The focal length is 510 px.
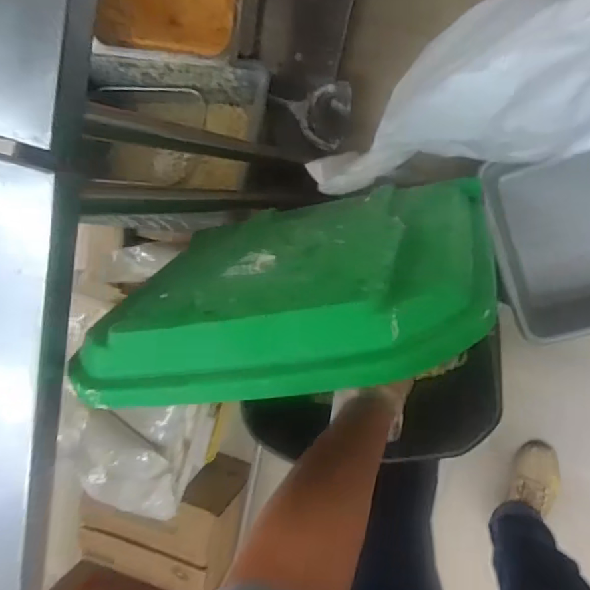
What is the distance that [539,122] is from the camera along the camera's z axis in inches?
24.24

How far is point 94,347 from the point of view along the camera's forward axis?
0.458 m

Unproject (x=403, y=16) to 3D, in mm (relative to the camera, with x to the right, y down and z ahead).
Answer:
(264, -667, 1185)

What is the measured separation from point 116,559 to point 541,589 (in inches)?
42.74

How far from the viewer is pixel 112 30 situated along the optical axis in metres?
1.060

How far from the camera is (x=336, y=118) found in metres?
1.011

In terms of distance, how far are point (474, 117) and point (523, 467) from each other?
0.888 meters

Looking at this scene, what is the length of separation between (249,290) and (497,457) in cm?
98.1

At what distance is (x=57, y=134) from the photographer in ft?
1.354

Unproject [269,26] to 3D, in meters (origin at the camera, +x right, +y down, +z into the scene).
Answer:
(-0.051, -0.580, 1.101)

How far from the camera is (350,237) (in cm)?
48.9

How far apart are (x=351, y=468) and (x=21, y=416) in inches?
11.39

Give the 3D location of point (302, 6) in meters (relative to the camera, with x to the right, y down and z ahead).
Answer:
(0.023, -0.647, 1.132)

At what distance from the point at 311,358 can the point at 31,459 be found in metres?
0.288

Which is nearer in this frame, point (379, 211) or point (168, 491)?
point (379, 211)

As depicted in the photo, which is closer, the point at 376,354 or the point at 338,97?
the point at 376,354

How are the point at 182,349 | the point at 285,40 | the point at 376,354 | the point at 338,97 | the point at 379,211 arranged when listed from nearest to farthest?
the point at 376,354 < the point at 182,349 < the point at 379,211 < the point at 338,97 < the point at 285,40

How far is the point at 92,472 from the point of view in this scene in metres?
1.055

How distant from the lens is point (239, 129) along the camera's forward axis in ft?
3.553

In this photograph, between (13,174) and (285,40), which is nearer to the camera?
(13,174)

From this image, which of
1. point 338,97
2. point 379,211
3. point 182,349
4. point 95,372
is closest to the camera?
point 182,349

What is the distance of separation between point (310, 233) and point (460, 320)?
224 mm

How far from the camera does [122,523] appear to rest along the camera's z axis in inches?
54.36
